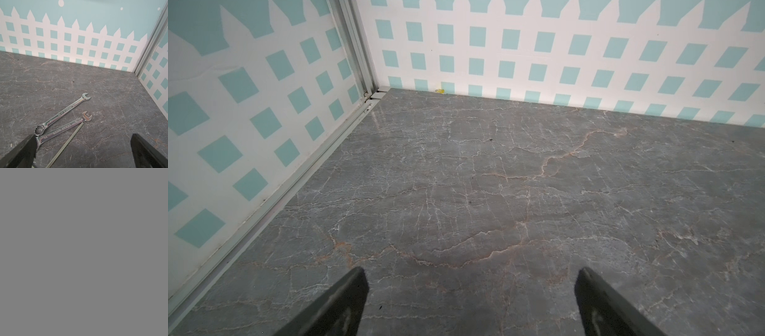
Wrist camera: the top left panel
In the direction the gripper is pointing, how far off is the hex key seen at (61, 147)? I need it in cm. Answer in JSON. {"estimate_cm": 5.2}
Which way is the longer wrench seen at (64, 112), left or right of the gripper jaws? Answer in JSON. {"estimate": "left"}
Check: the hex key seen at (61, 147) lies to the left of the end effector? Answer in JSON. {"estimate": true}
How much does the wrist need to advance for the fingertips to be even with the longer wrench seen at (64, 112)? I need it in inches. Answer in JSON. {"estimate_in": 4.9}
